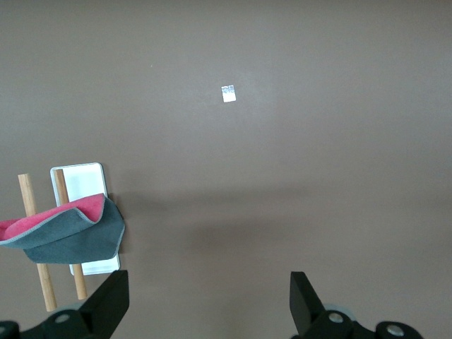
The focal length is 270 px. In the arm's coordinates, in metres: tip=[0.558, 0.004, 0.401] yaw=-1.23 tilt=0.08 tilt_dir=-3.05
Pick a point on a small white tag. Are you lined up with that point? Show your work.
Small white tag: pixel (228, 91)
Where the gripper would land: (227, 170)
Error right in the image ≈ 0.005 m
Error up in the image ≈ 0.158 m
Image right, in the arm's axes = (cos(yaw), sin(yaw)) = (cos(-1.23), sin(-1.23)) = (0.334, -0.942)
Image up, in the arm's axes = (-sin(yaw), cos(yaw)) = (0.942, 0.334)
Move = error right * image right + error up * image up = 0.005 * (0.334, -0.942) + 0.158 * (0.942, 0.334) = (0.151, 0.048) m
New position = tip + move = (0.558, 0.004) + (0.151, 0.048) = (0.709, 0.052) m
Distance to move = sqrt(0.151^2 + 0.048^2) = 0.158 m
Lined up (within 0.02 m)? 0.158 >= 0.02, so no
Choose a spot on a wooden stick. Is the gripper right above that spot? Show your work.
Wooden stick: pixel (24, 178)
Where the gripper would land: (227, 170)
Error right in the image ≈ -0.322 m
Error up in the image ≈ 0.014 m (as if seen from straight overhead; perspective puts the point's pixel below the landing spot)
Image right, in the arm's axes = (cos(yaw), sin(yaw)) = (cos(-1.23), sin(-1.23)) = (0.334, -0.942)
Image up, in the arm's axes = (-sin(yaw), cos(yaw)) = (0.942, 0.334)
Move = error right * image right + error up * image up = -0.322 * (0.334, -0.942) + 0.014 * (0.942, 0.334) = (-0.094, 0.308) m
New position = tip + move = (0.558, 0.004) + (-0.094, 0.308) = (0.464, 0.312) m
Distance to move = sqrt((-0.094)^2 + 0.308^2) = 0.322 m
Lined up (within 0.02 m)? 0.322 >= 0.02, so no
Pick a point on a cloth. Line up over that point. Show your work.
Cloth: pixel (82, 231)
Where the gripper would land: (227, 170)
Error right in the image ≈ -0.258 m
Error up in the image ≈ -0.090 m
Image right, in the arm's axes = (cos(yaw), sin(yaw)) = (cos(-1.23), sin(-1.23)) = (0.334, -0.942)
Image up, in the arm's axes = (-sin(yaw), cos(yaw)) = (0.942, 0.334)
Move = error right * image right + error up * image up = -0.258 * (0.334, -0.942) + (-0.090) * (0.942, 0.334) = (-0.171, 0.213) m
New position = tip + move = (0.558, 0.004) + (-0.171, 0.213) = (0.387, 0.217) m
Distance to move = sqrt((-0.171)^2 + 0.213^2) = 0.273 m
Lined up to begin with (within 0.02 m)? 0.273 >= 0.02, so no
